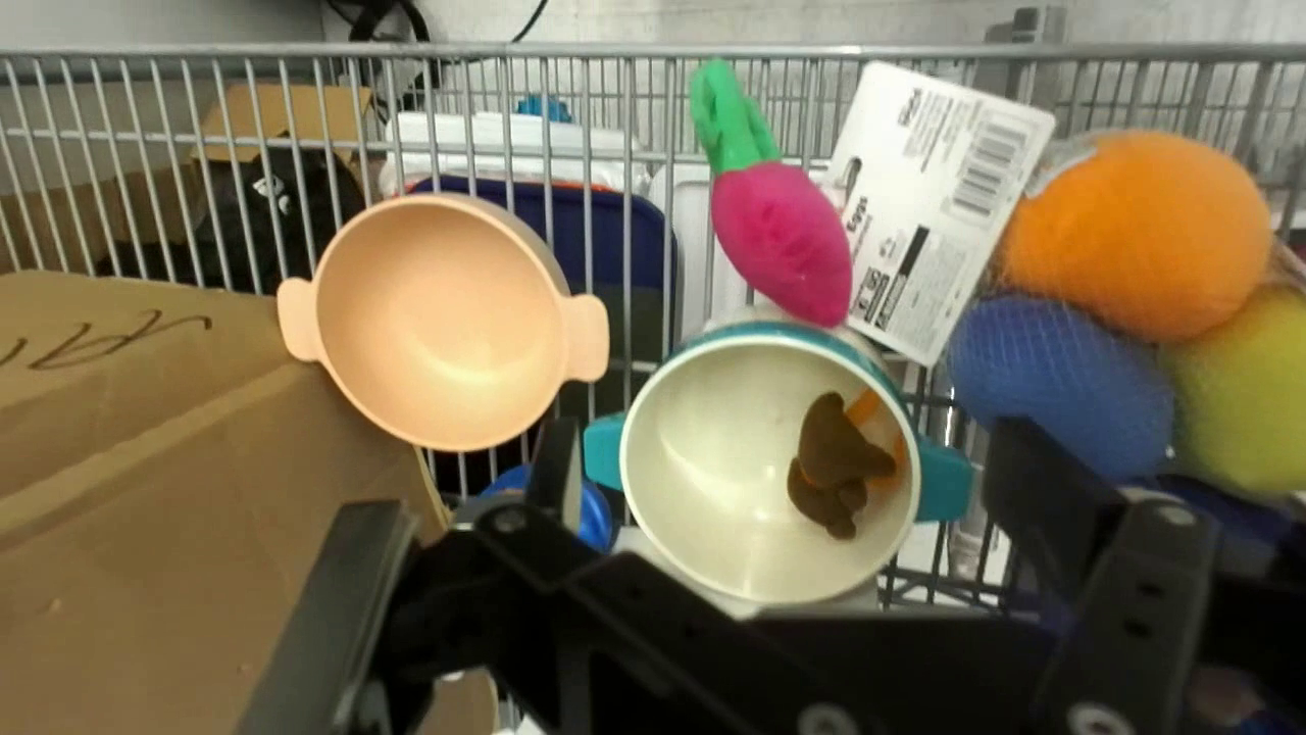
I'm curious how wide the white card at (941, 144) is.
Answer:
about 74 mm
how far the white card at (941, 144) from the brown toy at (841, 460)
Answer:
about 136 mm
